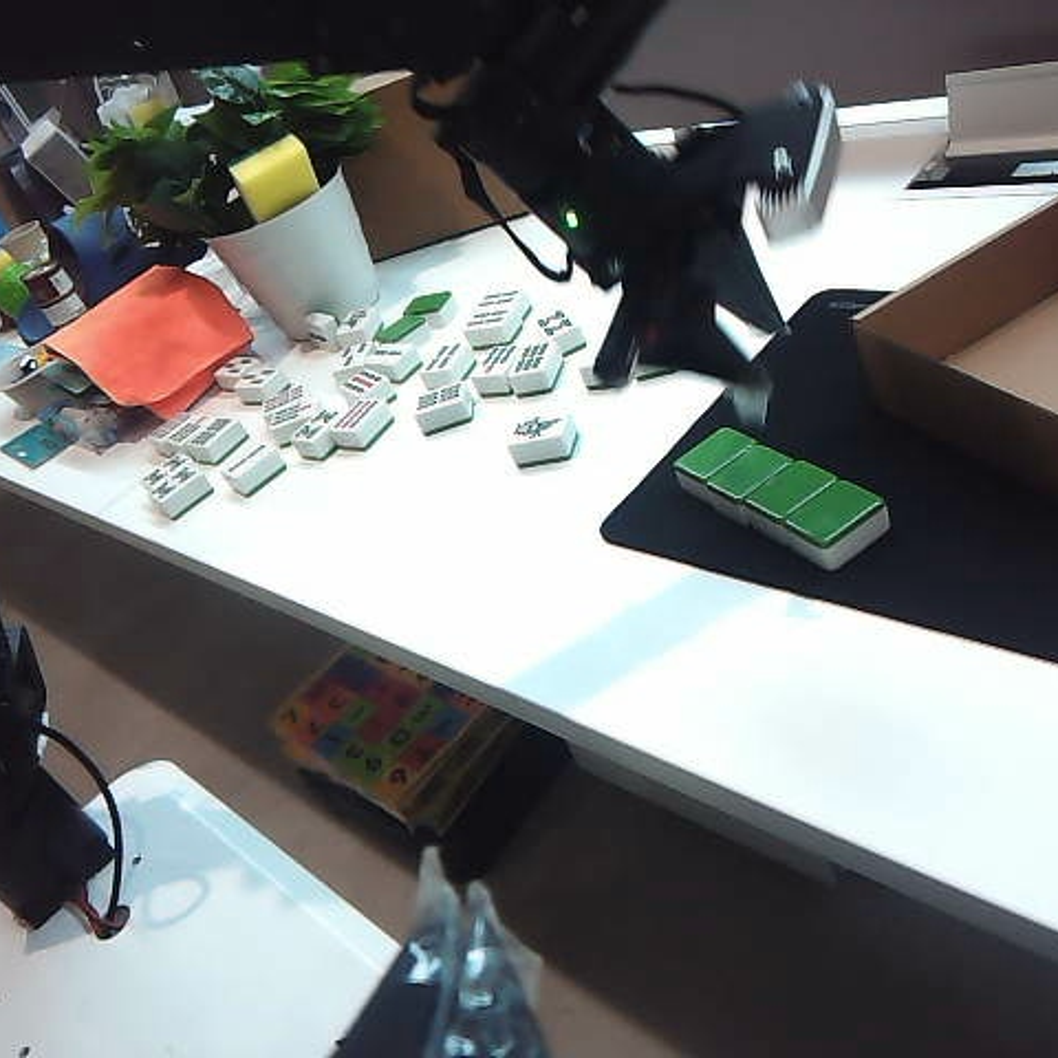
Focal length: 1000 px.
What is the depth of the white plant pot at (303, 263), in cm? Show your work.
Real span ≈ 13.6 cm
Edges: (249, 292), (363, 234)
Apparent span = √((363 - 249)² + (292 - 234)²) = 128 px
Distance = focal length × real span / apparent span = 1000 × 13.6 / 128 = 106.2 cm
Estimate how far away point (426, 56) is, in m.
0.406
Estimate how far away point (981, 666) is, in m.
0.456
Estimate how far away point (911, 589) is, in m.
0.504
